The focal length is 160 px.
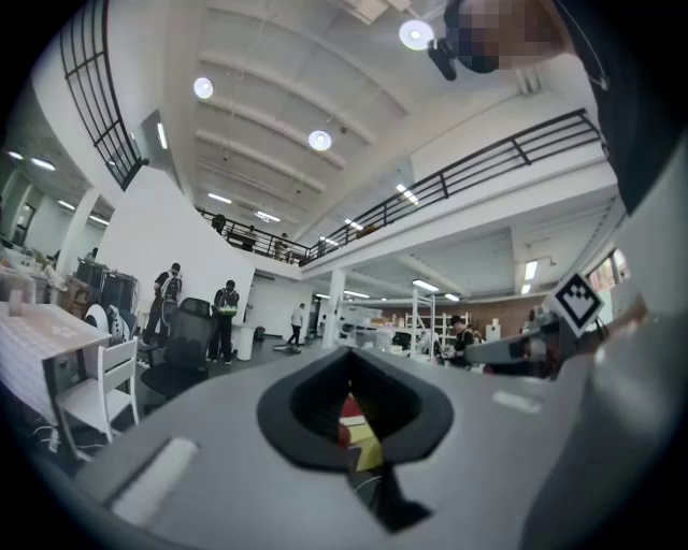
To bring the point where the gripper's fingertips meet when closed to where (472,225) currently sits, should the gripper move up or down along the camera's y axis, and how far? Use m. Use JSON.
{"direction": "up", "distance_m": 0.546}

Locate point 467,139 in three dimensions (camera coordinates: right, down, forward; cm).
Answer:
(222.2, -232.1, 203.9)

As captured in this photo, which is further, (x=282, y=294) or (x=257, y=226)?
(x=257, y=226)

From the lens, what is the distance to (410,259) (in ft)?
10.457

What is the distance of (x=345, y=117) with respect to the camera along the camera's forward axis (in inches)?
139.45

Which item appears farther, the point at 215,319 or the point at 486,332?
the point at 486,332

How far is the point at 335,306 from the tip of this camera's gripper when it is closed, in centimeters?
358.6

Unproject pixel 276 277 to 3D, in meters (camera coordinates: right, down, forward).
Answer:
(-2.706, 0.451, 6.120)

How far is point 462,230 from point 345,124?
427.1 centimetres

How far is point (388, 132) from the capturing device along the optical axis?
373.6 centimetres

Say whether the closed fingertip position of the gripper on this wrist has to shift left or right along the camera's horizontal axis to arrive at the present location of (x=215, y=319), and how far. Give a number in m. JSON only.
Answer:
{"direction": "left", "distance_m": 1.338}

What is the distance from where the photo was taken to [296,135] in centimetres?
412.5

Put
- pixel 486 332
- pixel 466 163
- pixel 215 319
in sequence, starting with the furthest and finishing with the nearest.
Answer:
pixel 486 332
pixel 466 163
pixel 215 319

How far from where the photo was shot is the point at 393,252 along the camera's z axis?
262.4 centimetres

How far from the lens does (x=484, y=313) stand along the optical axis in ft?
16.783

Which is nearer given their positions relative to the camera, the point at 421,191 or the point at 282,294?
the point at 421,191

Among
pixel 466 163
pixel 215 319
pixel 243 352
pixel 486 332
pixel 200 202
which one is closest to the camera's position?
pixel 215 319

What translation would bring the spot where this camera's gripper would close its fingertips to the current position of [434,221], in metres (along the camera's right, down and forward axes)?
(1.253, -0.679, 1.940)

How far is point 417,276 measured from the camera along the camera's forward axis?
4571 millimetres

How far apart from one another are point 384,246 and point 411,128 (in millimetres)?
3210

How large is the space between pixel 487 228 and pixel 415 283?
249.0 cm

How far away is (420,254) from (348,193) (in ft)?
9.913

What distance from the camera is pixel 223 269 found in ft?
10.083

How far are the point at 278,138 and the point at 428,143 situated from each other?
4558 mm

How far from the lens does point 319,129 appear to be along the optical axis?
408.4 centimetres

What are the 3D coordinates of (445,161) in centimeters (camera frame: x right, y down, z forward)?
(188.2, -196.1, 241.2)

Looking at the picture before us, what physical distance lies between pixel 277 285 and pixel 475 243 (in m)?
6.330
